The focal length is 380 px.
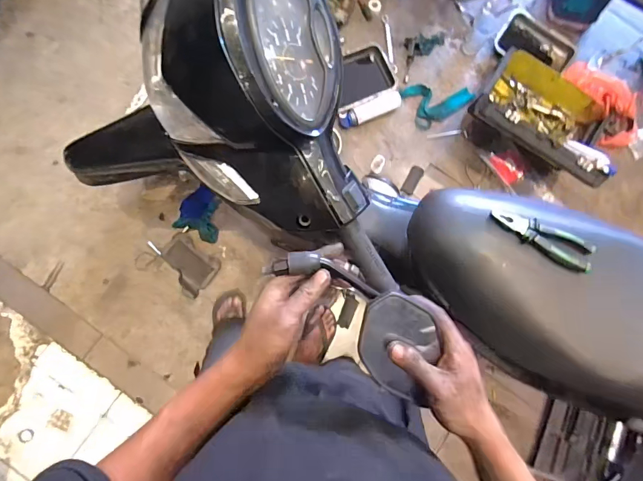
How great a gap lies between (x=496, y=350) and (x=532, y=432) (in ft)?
2.801

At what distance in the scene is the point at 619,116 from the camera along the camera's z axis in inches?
69.65

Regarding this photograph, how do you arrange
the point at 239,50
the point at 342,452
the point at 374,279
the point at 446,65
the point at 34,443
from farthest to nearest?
1. the point at 446,65
2. the point at 34,443
3. the point at 374,279
4. the point at 239,50
5. the point at 342,452

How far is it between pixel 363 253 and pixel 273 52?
255 mm

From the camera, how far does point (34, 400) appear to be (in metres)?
1.387

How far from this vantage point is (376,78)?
5.474 ft

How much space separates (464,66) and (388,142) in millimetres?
510

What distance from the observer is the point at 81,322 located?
1.412 metres

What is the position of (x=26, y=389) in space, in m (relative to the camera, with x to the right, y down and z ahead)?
(-1.080, 0.546, 1.391)

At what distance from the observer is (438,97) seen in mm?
1697

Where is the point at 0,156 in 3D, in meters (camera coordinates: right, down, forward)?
(-1.200, -0.314, 1.428)

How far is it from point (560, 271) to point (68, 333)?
1.567 meters

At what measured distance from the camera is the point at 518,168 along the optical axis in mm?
1581

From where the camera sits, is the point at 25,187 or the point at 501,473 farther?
the point at 25,187

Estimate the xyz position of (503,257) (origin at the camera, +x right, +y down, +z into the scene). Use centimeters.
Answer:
(31.6, 3.0, 66.9)

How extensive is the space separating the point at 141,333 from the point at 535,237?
4.363 feet

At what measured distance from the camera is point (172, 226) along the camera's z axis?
1435mm

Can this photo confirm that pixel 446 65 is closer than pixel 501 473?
No

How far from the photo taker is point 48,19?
1482 mm

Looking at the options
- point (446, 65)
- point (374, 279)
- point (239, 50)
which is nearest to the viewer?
point (239, 50)

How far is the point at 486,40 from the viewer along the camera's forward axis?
164.2 centimetres

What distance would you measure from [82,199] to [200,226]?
1.579 feet

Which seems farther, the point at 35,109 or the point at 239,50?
the point at 35,109
